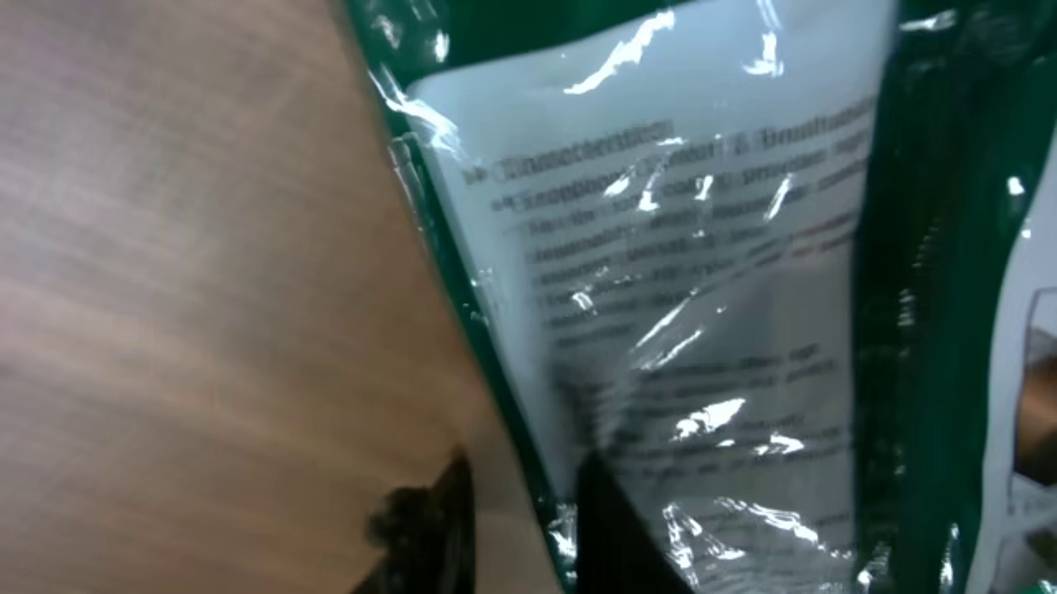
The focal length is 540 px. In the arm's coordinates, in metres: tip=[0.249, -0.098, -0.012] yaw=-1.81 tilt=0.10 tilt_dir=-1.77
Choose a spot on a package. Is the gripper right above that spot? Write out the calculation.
Package: pixel (633, 134)
Going straight down, the gripper lands at: (524, 482)
Gap right in the image ≈ 0.014 m
Gap up in the image ≈ 0.061 m
Image right, in the arm's axes = (cos(yaw), sin(yaw)) = (cos(-1.81), sin(-1.81)) = (-0.237, -0.972)
Image up, in the arm's axes = (-sin(yaw), cos(yaw)) = (0.972, -0.237)
Move = gap right × image right + gap up × image up = 0.014 × (-0.237, -0.972) + 0.061 × (0.972, -0.237) = (0.056, -0.028) m
New position = tip + move = (0.249, -0.098) + (0.056, -0.028) = (0.305, -0.126) m
Distance to move = √(0.056² + (-0.028)²) = 0.063 m
Lined up (within 0.02 m)? 0.063 ≥ 0.02, so no
